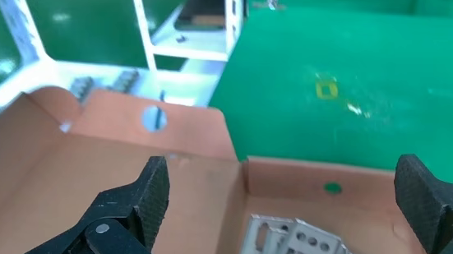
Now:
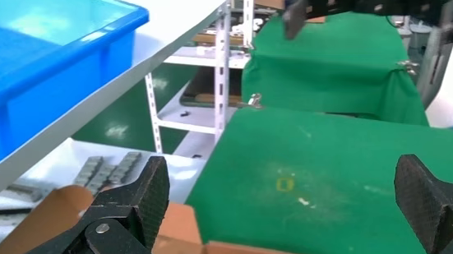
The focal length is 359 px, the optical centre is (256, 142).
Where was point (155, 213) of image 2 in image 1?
on the gripper
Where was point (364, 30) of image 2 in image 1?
out of view
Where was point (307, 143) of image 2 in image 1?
[346, 43]
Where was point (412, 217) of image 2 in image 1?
on the gripper
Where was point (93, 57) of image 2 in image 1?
out of view
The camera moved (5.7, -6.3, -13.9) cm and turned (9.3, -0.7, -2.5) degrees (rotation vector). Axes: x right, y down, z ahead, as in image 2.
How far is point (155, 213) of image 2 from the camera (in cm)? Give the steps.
In image 1: it moves with the camera, so can't triangulate
Depth: about 13.6 cm
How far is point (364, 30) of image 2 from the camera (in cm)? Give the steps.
In image 1: out of view, so can't triangulate
Depth: about 144.3 cm
